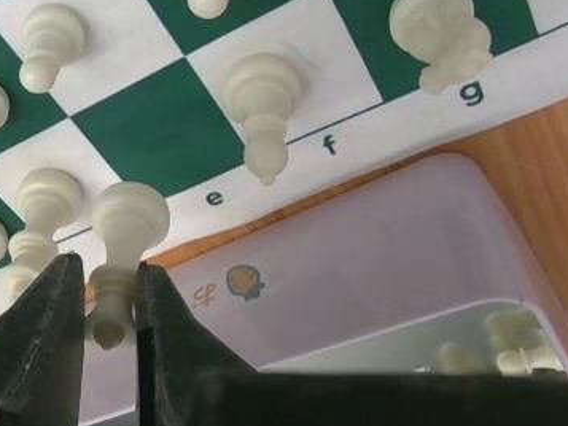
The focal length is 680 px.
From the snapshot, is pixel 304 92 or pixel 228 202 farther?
pixel 228 202

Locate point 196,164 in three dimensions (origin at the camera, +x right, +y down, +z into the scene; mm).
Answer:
(-25, -14, 192)

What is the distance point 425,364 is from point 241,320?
93 millimetres

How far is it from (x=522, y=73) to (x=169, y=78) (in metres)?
0.09

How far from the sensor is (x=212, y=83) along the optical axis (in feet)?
0.57

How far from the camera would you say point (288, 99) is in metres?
0.17

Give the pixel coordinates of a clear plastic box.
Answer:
(377, 261)

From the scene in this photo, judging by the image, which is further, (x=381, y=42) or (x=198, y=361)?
(x=381, y=42)

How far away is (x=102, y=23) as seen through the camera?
0.525 ft

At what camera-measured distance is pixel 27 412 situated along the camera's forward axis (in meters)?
0.07

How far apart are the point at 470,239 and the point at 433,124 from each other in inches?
1.24

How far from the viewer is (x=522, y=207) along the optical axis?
21.2cm

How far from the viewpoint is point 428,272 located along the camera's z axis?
0.575ft

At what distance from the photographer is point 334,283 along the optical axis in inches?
7.33

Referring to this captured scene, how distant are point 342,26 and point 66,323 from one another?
0.10 metres

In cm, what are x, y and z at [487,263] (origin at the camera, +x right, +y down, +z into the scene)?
(4.5, 1.1, 17.1)

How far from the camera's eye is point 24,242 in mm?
188

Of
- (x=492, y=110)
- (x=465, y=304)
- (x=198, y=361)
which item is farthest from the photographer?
(x=492, y=110)
